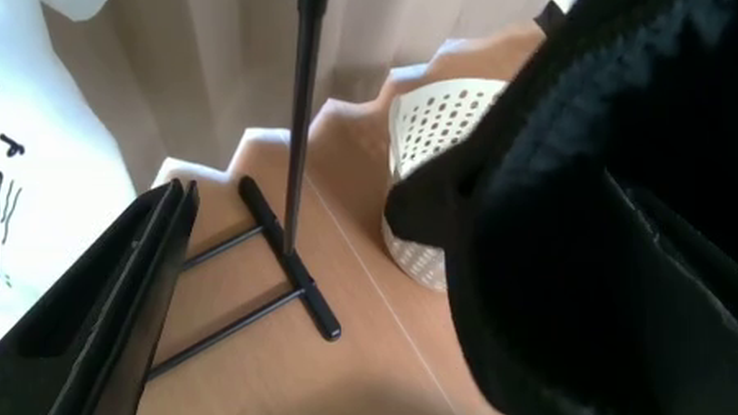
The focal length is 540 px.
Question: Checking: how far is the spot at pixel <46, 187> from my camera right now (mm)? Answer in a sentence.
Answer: The distance from the camera to the spot at pixel <46, 187> is 517 mm.

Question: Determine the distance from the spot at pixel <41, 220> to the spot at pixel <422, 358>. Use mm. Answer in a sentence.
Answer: As the crow flies, the spot at pixel <41, 220> to the spot at pixel <422, 358> is 753 mm.

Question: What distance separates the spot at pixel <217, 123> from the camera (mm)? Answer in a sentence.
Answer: The distance between the lens and the spot at pixel <217, 123> is 1016 mm.

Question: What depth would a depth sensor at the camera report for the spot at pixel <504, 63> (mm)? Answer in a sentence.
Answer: In this image, the depth of the spot at pixel <504, 63> is roughly 1371 mm.

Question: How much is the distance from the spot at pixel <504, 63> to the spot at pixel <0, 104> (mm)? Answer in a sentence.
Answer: The distance separating the spot at pixel <504, 63> and the spot at pixel <0, 104> is roughly 1176 mm.

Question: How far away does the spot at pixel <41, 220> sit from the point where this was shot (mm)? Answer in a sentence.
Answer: The distance between the lens and the spot at pixel <41, 220> is 529 mm.

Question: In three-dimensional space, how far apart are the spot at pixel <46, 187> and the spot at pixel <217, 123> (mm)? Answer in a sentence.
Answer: The estimated distance from the spot at pixel <217, 123> to the spot at pixel <46, 187> is 520 mm.

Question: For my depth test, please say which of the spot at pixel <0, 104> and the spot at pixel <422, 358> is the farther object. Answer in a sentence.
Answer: For the spot at pixel <0, 104> versus the spot at pixel <422, 358>, the deeper object is the spot at pixel <422, 358>.

